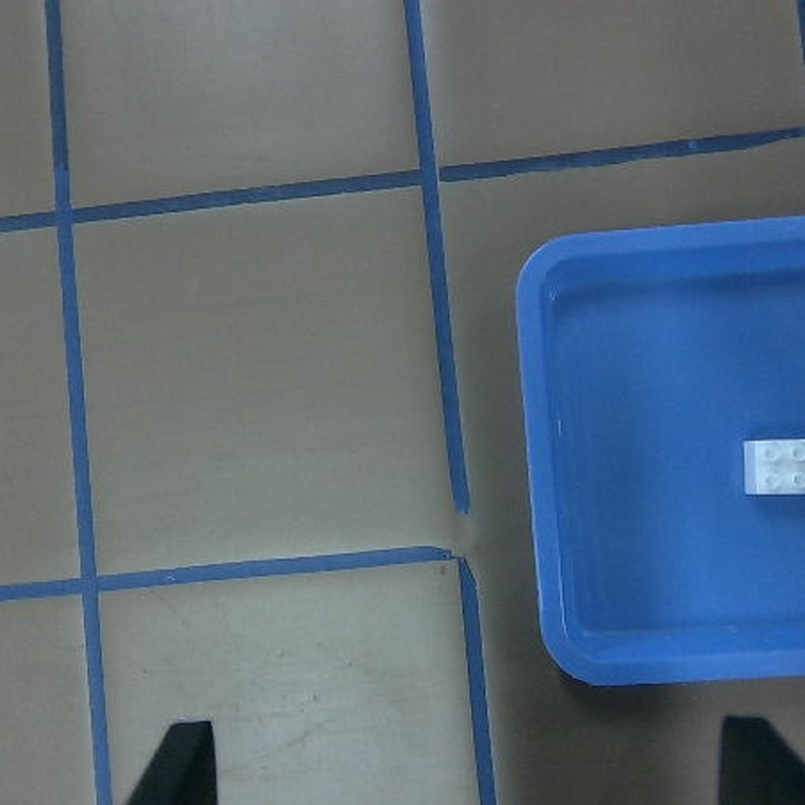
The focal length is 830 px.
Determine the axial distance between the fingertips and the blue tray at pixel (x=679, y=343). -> Approximately 36.3 centimeters.
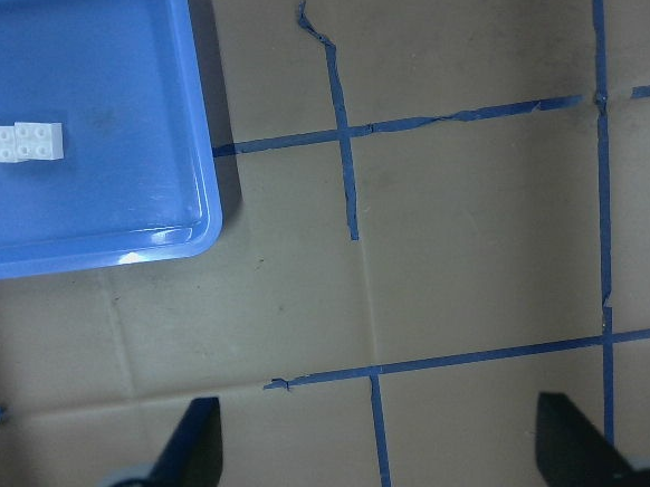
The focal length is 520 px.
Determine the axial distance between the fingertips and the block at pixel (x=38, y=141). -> Approximately 30.4 centimeters.
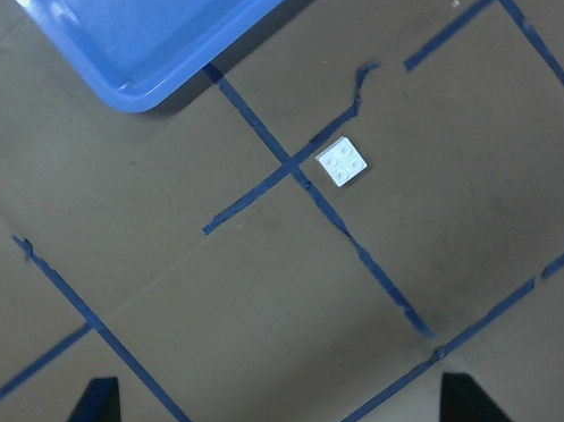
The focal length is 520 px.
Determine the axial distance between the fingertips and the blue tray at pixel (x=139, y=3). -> Approximately 32.2 centimeters.
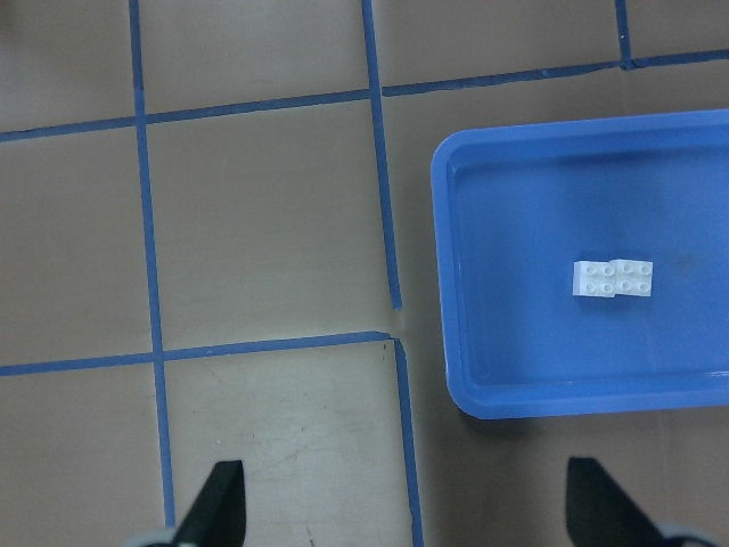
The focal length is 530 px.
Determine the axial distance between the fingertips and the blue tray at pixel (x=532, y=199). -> Approximately 36.3 centimeters.
